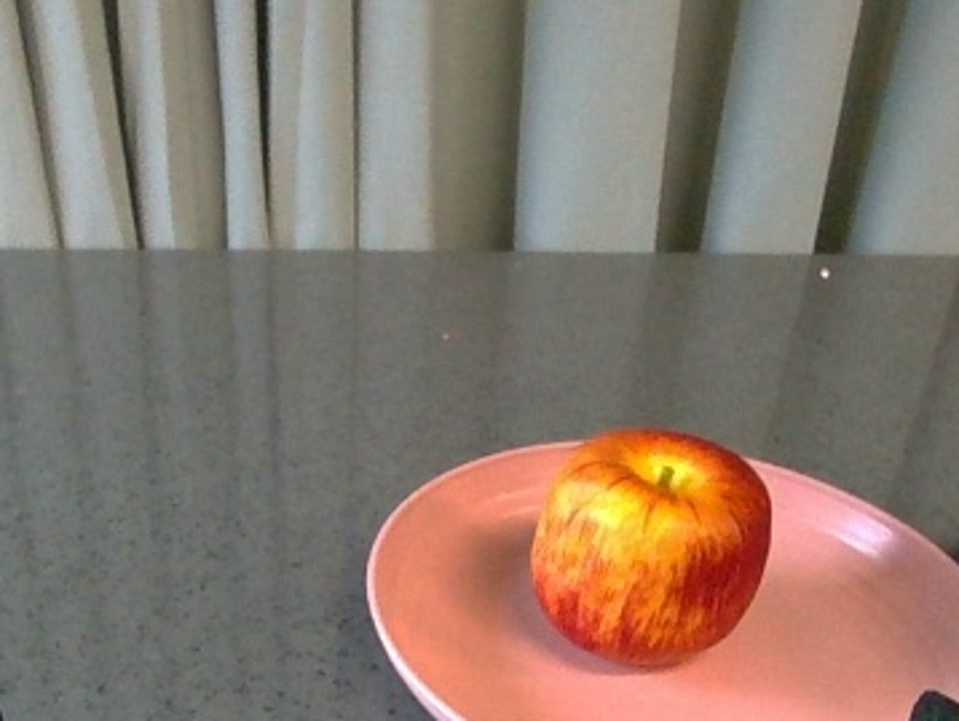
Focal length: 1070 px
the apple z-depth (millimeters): 302
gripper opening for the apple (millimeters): 67
